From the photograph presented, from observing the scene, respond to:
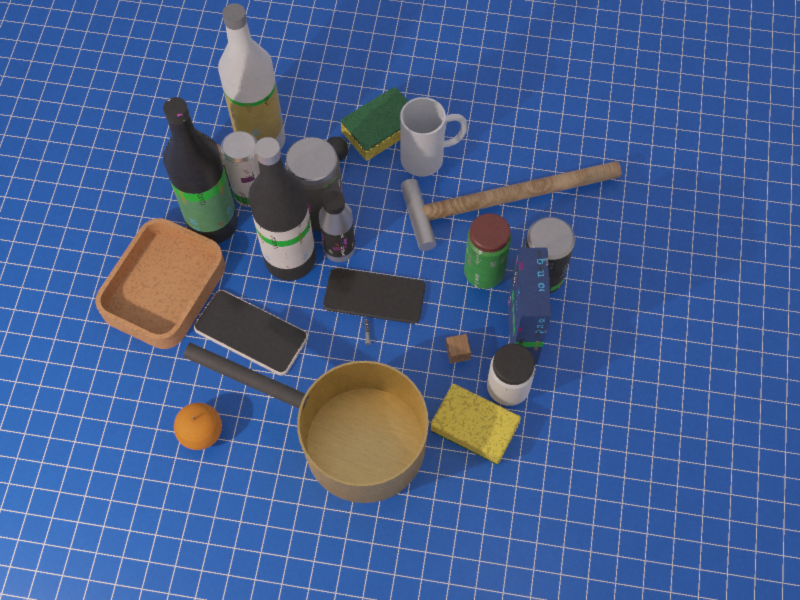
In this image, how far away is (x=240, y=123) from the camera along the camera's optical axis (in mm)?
1635

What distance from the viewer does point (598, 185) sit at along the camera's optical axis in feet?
5.56

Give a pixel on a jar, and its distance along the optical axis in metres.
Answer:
(511, 374), 1.467 metres

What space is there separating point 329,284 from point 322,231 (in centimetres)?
8.6

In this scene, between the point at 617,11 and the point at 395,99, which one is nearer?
the point at 395,99

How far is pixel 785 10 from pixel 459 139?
610 mm

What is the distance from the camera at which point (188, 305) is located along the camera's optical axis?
5.165ft

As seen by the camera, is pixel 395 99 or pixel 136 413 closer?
pixel 136 413

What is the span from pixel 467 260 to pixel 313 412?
0.30 meters

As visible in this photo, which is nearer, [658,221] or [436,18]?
[658,221]

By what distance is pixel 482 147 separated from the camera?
1724 millimetres

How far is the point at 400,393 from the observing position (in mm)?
1528

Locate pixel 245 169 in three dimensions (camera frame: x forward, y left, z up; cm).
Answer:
(158.1, 21.9, 18.5)

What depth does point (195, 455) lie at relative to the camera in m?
1.52

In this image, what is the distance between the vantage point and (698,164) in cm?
170.9

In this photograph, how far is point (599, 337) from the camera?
1.59 m

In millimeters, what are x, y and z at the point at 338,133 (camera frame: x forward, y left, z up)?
(1736, 96, 260)

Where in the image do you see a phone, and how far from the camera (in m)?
[251, 332], 1.587 m

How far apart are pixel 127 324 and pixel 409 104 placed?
0.51 m
